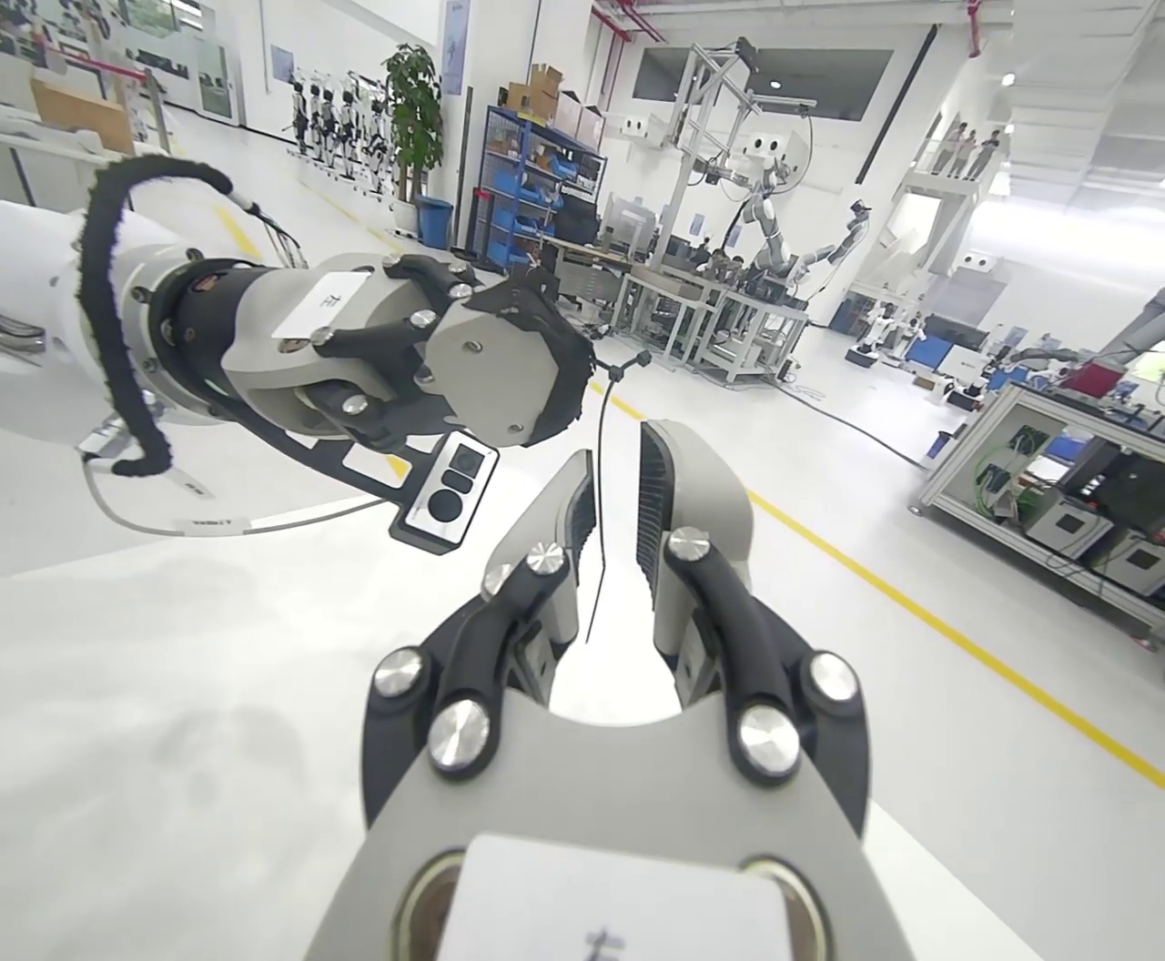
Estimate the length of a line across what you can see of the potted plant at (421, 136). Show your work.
Physical size ≈ 49.9 cm
Edge pixels: (393, 138), (441, 135)
Size in pixels = √((441 - 393)² + (138 - 135)²) = 48 px
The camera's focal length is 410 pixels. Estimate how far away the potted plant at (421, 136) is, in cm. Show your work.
Distance = focal length · physical size / size in pixels = 410 · 49.9 / 48 = 426.2 cm
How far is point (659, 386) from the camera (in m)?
3.283
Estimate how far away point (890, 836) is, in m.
0.346
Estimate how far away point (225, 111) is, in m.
4.800
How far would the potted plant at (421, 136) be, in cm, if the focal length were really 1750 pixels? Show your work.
Distance = focal length · physical size / size in pixels = 1750 · 49.9 / 48 = 1819.3 cm
